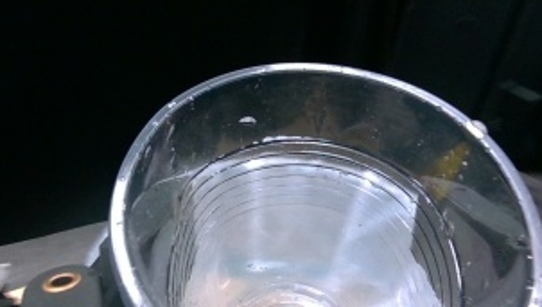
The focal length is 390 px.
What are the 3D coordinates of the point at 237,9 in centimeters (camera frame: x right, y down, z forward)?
(-8.7, -37.5, 104.7)

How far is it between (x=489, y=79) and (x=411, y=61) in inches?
11.17

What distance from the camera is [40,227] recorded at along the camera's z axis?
100.5 cm

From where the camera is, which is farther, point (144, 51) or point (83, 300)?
point (144, 51)

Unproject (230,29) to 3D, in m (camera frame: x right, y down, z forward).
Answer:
(-0.108, -0.328, 1.059)

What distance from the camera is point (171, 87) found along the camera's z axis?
1048mm

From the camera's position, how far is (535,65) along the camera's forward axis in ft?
5.235

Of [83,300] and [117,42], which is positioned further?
[117,42]

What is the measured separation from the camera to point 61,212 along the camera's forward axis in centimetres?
101.9

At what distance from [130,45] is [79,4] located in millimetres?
136

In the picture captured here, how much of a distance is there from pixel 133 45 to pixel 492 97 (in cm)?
128.5

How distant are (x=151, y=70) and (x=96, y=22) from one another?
17.0cm

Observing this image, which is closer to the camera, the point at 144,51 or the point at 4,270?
the point at 4,270

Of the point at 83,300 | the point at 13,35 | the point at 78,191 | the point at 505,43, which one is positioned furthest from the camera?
the point at 505,43

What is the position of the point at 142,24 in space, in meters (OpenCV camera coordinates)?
(-0.301, -0.302, 0.932)

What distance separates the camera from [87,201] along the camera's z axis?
104.4 centimetres

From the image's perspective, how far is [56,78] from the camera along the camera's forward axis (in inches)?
34.68

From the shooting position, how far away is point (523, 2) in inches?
50.99

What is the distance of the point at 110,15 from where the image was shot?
88.3 cm

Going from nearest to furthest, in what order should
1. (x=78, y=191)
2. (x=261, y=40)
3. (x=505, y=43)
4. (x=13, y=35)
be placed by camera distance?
(x=13, y=35) < (x=78, y=191) < (x=261, y=40) < (x=505, y=43)

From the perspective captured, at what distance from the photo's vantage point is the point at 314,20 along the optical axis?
124.4 cm

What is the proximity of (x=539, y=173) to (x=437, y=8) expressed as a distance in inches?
50.63

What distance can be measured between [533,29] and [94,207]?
1595 mm
